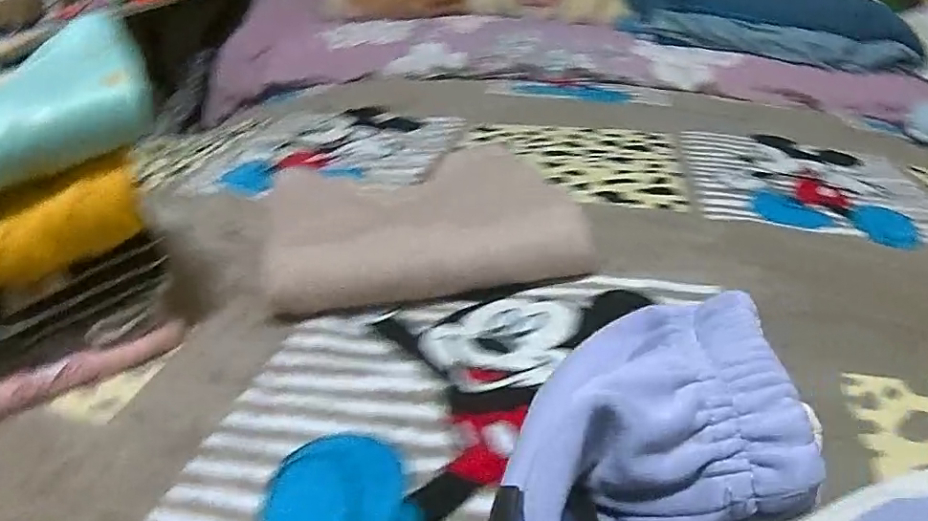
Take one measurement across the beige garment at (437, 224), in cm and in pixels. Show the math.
Real size ≈ 23.2 cm
Edge pixels: (264, 247), (578, 206)
Size in the image = √((578 − 264)² + (247 − 206)²) = 317 px
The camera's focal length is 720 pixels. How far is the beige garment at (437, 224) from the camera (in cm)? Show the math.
Distance from the camera = focal length × real size ÷ size in the image = 720 × 23.2 ÷ 317 = 52.7 cm
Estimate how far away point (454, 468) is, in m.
0.356
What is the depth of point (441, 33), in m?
1.217
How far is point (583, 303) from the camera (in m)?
0.503
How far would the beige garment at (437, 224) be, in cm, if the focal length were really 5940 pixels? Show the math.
Distance from the camera = focal length × real size ÷ size in the image = 5940 × 23.2 ÷ 317 = 434.7 cm
